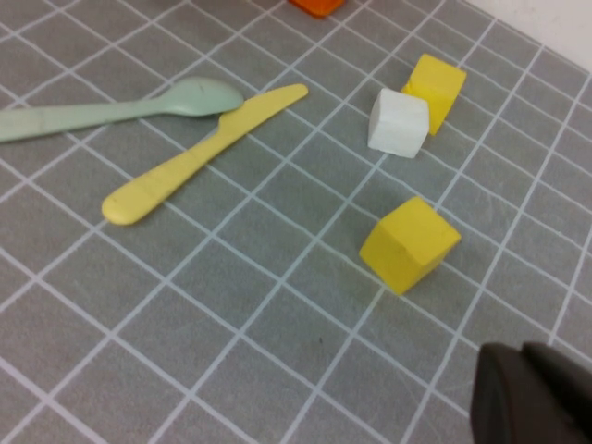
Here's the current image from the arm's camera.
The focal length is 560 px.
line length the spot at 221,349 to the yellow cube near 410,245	11.4 centimeters
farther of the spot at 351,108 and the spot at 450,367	the spot at 351,108
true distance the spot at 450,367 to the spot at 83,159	23.9 centimeters
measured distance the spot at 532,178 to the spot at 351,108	14.2 centimeters
